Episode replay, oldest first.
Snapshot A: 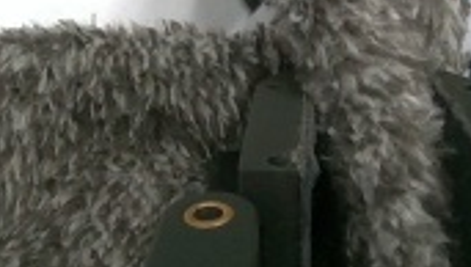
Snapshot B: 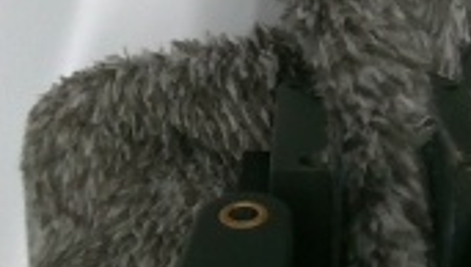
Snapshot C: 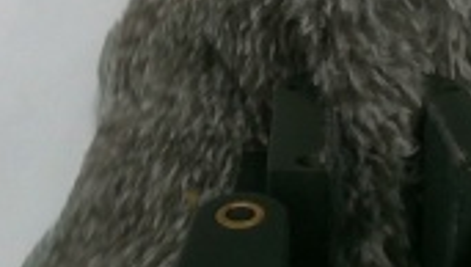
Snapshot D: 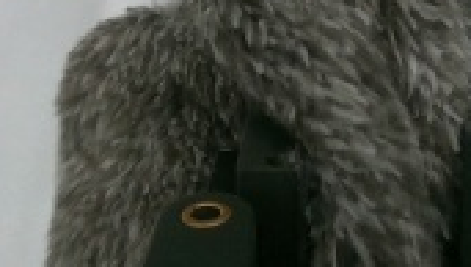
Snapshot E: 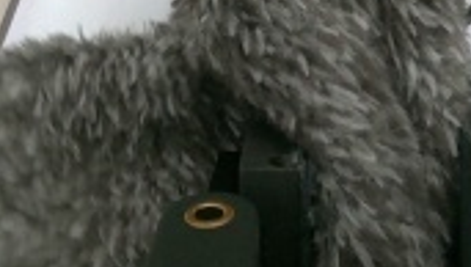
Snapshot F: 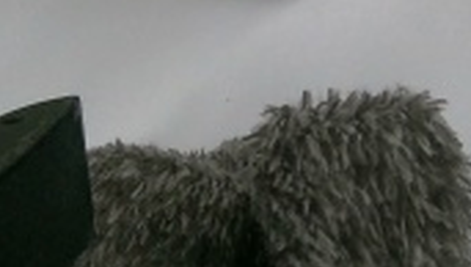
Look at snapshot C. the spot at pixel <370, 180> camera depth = 3.9 in.
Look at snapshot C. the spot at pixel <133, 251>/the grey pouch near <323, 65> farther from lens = The spot at pixel <133, 251>.
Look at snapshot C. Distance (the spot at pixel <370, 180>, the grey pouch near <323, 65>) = 1.0 in.
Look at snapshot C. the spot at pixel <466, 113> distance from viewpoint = 3.6 in.
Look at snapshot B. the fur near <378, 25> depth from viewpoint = 3.5 in.
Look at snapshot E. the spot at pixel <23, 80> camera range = 4.0 in.
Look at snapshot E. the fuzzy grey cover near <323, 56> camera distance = 3.2 in.
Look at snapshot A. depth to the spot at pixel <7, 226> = 4.6 in.
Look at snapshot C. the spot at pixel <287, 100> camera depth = 4.2 in.
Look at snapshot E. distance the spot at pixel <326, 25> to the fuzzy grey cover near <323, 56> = 0.2 in.
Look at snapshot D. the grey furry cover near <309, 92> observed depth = 3.2 in.
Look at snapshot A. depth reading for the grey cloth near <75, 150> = 4.6 in.
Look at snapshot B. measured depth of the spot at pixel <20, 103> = 7.9 in.
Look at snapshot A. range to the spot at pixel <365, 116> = 3.4 in.
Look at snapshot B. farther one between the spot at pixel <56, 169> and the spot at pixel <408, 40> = The spot at pixel <56, 169>.
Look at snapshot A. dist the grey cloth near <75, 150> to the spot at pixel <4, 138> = 0.5 in.
